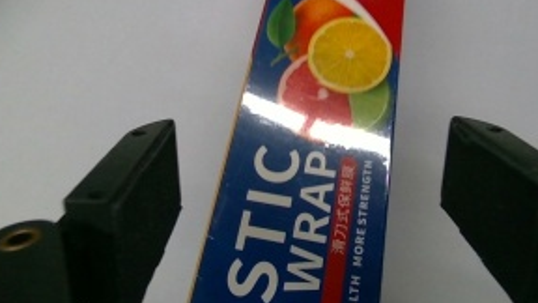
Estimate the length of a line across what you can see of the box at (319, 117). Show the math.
True span ≈ 5.2 cm
Opposite edges: (238, 110), (393, 124)
Span in the image = sqrt((393 - 238)^2 + (124 - 110)^2) = 156 px
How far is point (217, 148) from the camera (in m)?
0.20
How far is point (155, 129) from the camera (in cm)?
9.2
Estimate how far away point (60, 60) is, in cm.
22.1
